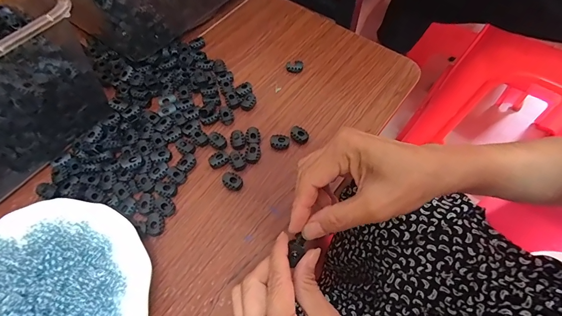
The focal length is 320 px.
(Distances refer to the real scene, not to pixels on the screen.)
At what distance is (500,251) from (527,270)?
0.111 feet

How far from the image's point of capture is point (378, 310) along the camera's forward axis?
17.38 inches

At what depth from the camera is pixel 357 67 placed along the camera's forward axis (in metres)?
0.433

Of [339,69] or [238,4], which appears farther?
[238,4]

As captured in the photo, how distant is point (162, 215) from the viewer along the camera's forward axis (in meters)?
0.328

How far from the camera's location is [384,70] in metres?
0.427

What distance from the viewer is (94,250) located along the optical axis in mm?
298

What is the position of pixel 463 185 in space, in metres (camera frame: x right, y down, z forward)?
(0.147, 0.022, 0.259)

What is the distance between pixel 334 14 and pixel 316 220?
0.411 metres

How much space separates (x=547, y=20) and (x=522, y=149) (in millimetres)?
335

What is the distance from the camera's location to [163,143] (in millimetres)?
368

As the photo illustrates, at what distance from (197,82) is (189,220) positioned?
17.5 centimetres

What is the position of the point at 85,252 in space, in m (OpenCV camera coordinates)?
(-0.179, 0.086, 0.294)

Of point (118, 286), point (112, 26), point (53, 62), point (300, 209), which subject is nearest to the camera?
point (300, 209)

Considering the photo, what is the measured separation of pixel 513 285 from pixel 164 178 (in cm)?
43.5

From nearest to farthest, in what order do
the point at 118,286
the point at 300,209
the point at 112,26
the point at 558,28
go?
1. the point at 300,209
2. the point at 118,286
3. the point at 112,26
4. the point at 558,28

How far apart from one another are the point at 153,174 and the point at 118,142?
6.0cm

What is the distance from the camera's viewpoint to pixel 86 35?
17.69 inches

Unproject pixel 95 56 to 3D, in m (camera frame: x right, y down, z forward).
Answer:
(-0.251, -0.138, 0.437)

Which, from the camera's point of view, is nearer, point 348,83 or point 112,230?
point 112,230

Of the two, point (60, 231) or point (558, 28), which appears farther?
point (558, 28)

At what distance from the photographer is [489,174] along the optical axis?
0.896 ft

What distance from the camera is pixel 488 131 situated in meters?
1.107
